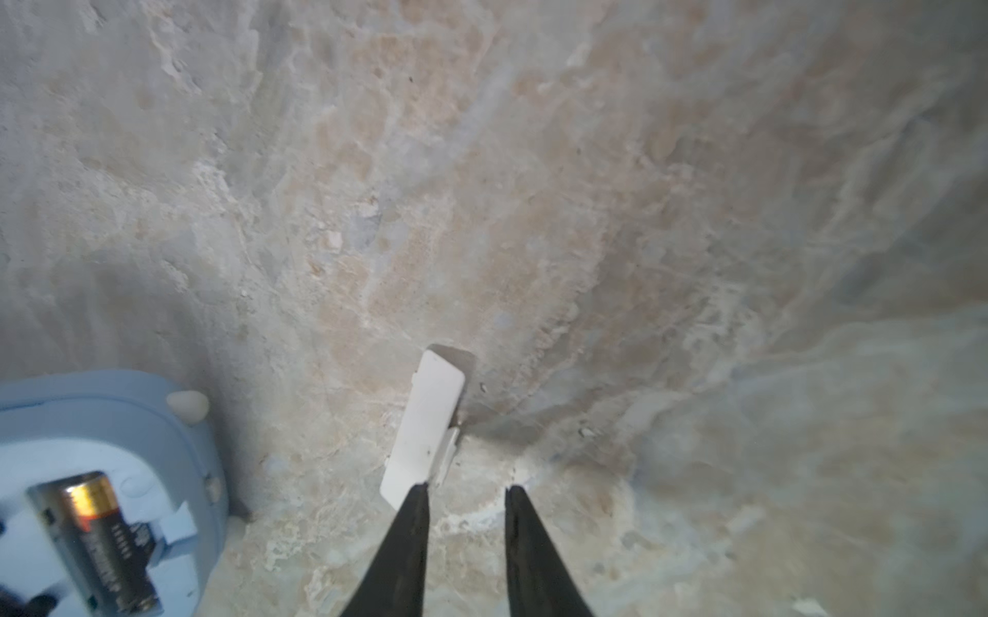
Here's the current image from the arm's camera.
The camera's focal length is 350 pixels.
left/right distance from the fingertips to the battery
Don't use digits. left one hundred sixteen millimetres
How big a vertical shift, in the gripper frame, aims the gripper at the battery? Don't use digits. down thirty millimetres
